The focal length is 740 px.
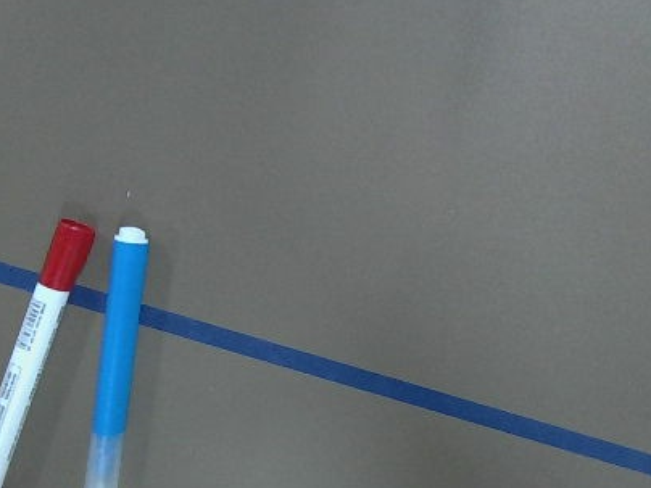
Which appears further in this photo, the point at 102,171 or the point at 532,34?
the point at 102,171

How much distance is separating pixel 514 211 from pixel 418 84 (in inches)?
2.86

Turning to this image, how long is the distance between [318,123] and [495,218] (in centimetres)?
9.2

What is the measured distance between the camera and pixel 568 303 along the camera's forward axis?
13.34 inches

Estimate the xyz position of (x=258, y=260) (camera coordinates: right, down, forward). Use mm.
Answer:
(-31, 8, 351)

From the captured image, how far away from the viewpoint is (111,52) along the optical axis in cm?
34.9

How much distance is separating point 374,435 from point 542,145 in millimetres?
157

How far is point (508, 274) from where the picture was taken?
34.0cm

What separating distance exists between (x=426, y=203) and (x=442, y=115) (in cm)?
4.1

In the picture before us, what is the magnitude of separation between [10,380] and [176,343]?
0.077m

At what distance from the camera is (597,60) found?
0.329m

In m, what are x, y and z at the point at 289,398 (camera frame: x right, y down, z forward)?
(-0.017, 0.074, 0.355)

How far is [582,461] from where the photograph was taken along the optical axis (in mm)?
344

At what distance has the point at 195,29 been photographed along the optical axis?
1.131 feet

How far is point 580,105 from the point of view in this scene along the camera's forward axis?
33.1cm

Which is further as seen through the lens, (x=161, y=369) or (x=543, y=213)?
(x=161, y=369)

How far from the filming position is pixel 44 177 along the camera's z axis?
14.08 inches

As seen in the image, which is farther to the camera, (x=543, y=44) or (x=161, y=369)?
(x=161, y=369)

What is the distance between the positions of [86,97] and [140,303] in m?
0.098

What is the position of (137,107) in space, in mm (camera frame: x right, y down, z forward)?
(-86, -63, 350)

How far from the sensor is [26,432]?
369 millimetres
